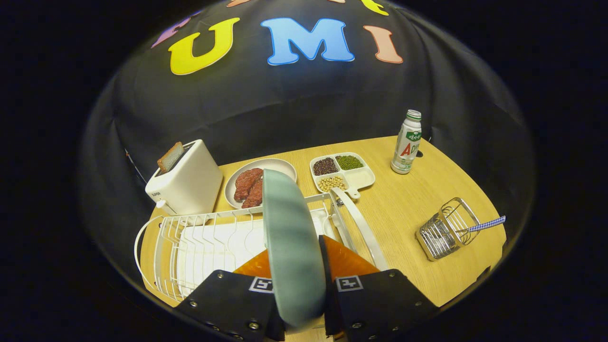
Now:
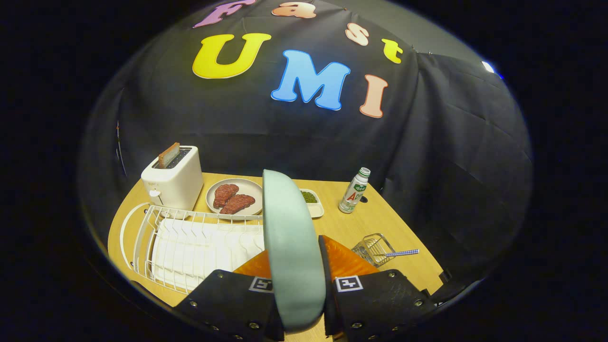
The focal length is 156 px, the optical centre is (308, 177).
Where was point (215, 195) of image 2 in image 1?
[236, 186]
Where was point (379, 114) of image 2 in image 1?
[399, 59]
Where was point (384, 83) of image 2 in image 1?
[388, 32]
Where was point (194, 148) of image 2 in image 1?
[198, 142]
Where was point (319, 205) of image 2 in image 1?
[367, 170]
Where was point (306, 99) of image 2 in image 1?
[310, 57]
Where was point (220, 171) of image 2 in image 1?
[241, 158]
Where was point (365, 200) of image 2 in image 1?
[420, 154]
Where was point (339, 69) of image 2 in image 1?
[332, 23]
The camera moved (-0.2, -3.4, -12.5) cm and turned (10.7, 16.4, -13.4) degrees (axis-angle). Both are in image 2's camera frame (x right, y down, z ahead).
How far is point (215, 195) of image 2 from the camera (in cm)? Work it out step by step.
Same point in image 1: (236, 186)
Lens distortion: too large to triangulate
Depth by eye ≈ 44.2 cm
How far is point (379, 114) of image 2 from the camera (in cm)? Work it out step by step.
Same point in image 1: (399, 59)
Lens distortion: too large to triangulate
Depth by eye ≈ 79.8 cm
